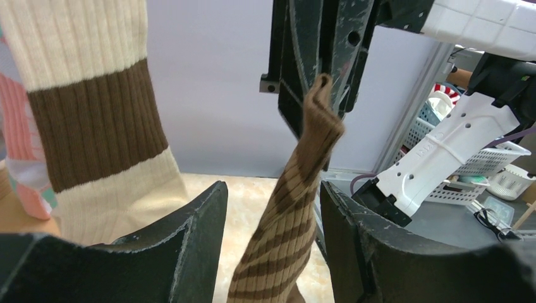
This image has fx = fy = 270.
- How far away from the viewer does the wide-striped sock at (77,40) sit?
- approx. 122 mm
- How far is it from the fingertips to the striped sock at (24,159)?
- approx. 238 mm
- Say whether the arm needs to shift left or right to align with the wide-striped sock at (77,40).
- left
